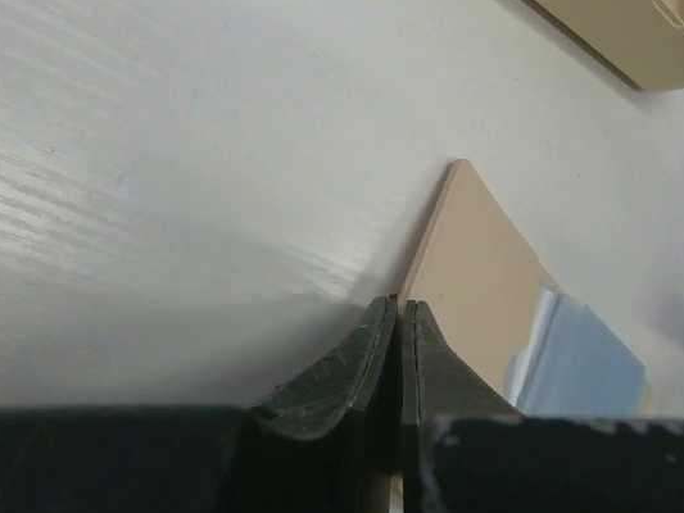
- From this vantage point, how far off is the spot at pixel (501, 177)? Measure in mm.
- 198 millimetres
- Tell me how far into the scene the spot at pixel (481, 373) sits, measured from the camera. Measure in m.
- 0.180 metres
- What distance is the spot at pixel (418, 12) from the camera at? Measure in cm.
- 17.7 centimetres
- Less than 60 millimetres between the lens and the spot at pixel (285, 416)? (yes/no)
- no
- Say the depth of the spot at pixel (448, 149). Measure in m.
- 0.182 metres
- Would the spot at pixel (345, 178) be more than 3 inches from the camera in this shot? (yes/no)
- yes
